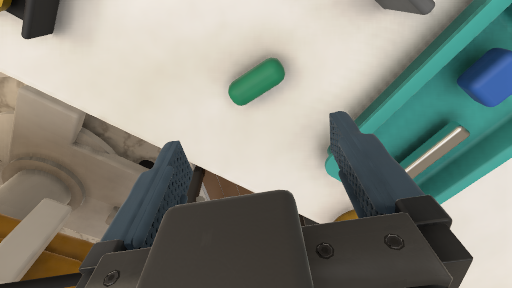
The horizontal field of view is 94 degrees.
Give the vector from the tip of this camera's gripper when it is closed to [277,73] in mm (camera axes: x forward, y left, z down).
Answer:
(33, -17, -56)

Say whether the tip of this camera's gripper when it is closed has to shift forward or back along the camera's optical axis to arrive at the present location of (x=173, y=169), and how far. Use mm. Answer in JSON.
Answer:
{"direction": "back", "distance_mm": 25}

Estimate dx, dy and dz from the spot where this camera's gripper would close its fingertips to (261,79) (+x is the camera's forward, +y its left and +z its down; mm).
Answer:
(35, -4, -52)

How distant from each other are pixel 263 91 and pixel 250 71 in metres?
0.019

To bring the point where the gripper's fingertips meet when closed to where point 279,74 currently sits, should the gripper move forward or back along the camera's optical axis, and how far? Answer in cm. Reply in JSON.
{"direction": "forward", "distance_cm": 3.4}

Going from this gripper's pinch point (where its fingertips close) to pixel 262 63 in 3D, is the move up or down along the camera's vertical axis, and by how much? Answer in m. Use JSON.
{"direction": "up", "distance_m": 0.065}

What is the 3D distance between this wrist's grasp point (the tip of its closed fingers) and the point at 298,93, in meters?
0.089

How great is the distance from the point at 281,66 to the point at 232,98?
0.157ft

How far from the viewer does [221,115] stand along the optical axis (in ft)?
0.768

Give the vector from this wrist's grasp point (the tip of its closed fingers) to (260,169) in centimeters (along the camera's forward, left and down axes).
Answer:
(11.3, -0.5, 2.8)

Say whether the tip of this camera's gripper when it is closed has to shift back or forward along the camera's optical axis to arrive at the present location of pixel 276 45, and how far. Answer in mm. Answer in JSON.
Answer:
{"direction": "forward", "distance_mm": 42}

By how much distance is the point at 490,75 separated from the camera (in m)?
0.178

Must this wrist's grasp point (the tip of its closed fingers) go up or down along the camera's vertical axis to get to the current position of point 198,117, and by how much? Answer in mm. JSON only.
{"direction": "up", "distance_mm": 26}

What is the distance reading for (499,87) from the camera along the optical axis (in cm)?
18.2

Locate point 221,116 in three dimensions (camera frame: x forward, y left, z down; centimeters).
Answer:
(23.5, 3.4, -2.7)

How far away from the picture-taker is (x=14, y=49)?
198mm

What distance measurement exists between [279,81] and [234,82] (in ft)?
0.123

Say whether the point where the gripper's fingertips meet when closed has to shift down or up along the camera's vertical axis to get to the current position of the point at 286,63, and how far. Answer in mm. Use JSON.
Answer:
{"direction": "up", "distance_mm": 70}

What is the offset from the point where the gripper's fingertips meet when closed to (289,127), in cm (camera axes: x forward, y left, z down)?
(8.4, -3.4, -1.7)

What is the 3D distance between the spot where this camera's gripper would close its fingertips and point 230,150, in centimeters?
10.2
